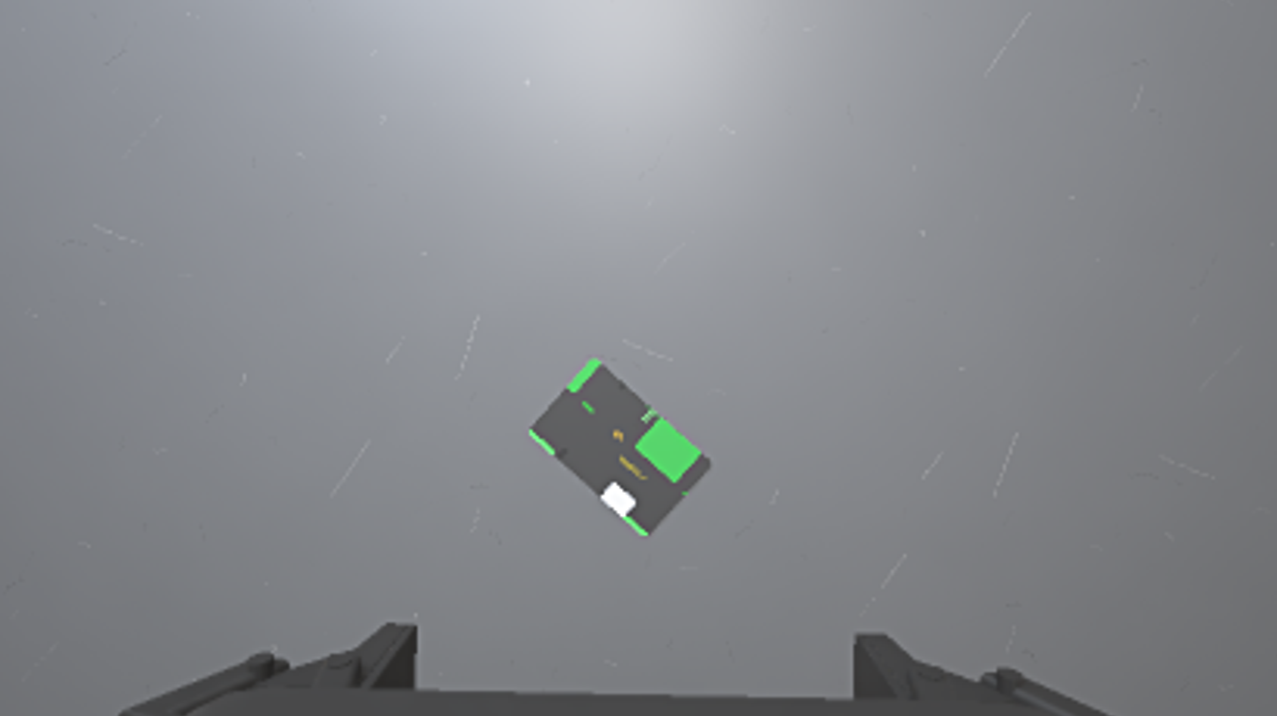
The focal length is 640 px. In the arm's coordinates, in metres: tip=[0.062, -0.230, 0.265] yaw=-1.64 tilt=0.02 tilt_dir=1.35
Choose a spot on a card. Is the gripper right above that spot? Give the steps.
Card: pixel (621, 446)
Spot straight below the gripper: (645, 470)
Offset right in the image ≈ -0.013 m
Offset up in the image ≈ 0.012 m
Image right, in the arm's axes = (cos(yaw), sin(yaw)) = (cos(-1.64), sin(-1.64)) = (-0.069, -0.998)
Image up, in the arm's axes = (-sin(yaw), cos(yaw)) = (0.998, -0.069)
Move = offset right × image right + offset up × image up = -0.013 × (-0.069, -0.998) + 0.012 × (0.998, -0.069) = (0.013, 0.012) m
New position = tip + move = (0.062, -0.230) + (0.013, 0.012) = (0.075, -0.218) m
Length of the move = √(0.013² + 0.012²) = 0.018 m
Lined up (within 0.02 m)? 0.018 < 0.02, so yes
